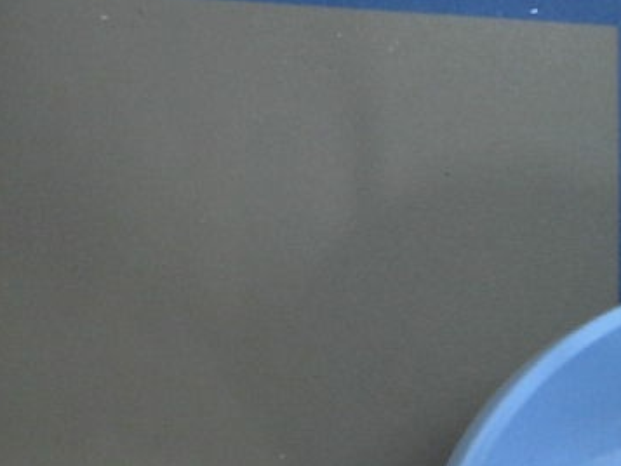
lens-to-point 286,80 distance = 207mm
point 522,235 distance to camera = 209mm
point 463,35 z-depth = 210mm
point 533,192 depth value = 209mm
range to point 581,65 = 212mm
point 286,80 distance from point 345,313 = 62mm
